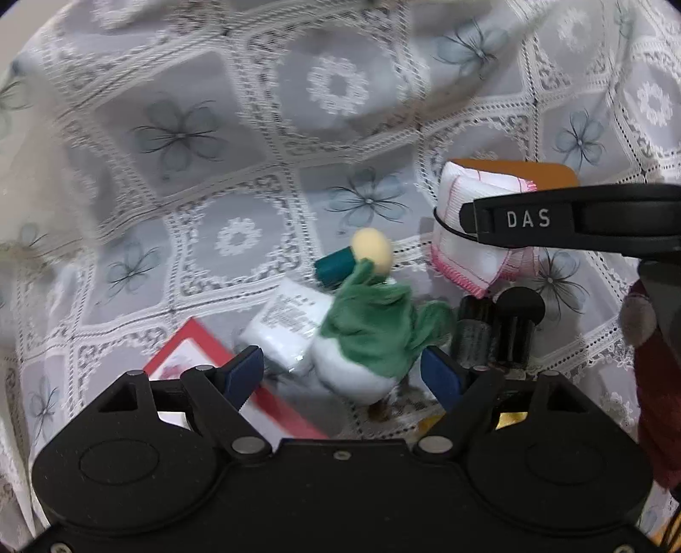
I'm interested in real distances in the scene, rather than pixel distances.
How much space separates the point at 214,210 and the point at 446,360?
0.786 ft

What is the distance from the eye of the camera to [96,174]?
19.4 cm

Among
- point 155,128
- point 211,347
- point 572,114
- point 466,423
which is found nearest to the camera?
point 466,423

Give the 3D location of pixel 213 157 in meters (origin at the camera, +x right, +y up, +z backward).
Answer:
(-0.099, 0.092, -0.216)

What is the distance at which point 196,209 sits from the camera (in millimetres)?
266

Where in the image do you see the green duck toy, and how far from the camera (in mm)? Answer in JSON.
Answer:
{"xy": [370, 336], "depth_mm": 157}

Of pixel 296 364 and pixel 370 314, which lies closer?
pixel 370 314

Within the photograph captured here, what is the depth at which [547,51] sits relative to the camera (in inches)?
7.00

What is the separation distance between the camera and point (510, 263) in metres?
0.169

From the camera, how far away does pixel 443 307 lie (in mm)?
173

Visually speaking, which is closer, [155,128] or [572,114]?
[155,128]

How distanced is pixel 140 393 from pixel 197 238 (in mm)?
224

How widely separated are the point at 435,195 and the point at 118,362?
12.36 inches

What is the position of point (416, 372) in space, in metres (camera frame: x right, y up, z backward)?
(0.047, -0.061, -0.195)

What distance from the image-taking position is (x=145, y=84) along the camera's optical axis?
148mm

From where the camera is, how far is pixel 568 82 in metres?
0.193

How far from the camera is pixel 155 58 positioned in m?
0.139

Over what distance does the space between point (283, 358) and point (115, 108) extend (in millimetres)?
206
